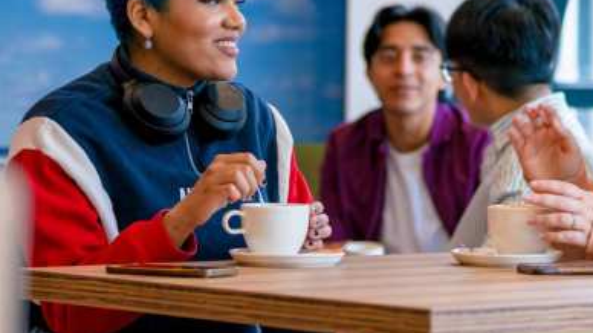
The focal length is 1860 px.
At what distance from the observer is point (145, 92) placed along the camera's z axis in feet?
8.27

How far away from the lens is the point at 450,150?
14.3ft

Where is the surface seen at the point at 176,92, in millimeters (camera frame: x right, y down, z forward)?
(-166, -103, 2581)

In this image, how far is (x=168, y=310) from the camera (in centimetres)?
195

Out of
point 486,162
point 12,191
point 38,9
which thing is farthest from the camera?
point 38,9

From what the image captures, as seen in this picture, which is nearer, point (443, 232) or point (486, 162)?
point (486, 162)

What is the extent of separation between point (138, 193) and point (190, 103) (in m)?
0.20

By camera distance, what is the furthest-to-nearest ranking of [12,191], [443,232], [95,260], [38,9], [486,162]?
[38,9] → [443,232] → [486,162] → [95,260] → [12,191]

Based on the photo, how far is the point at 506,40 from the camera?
3.63 m

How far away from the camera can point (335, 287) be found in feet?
6.22

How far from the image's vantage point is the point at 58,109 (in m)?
2.48

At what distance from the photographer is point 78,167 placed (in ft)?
7.98

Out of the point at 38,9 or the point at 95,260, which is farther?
the point at 38,9

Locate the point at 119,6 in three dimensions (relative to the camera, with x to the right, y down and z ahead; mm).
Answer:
(-255, -231, 2692)

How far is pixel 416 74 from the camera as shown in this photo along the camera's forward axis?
14.6 ft

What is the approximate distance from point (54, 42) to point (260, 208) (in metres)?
3.51

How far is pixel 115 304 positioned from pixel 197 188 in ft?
0.83

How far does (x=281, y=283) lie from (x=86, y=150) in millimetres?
589

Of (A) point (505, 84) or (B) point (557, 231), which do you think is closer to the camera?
(B) point (557, 231)

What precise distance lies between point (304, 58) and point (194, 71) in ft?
10.6

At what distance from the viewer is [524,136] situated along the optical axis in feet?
8.30

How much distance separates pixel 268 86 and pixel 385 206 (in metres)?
1.52

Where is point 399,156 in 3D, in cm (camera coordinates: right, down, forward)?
(25, -2, 440)
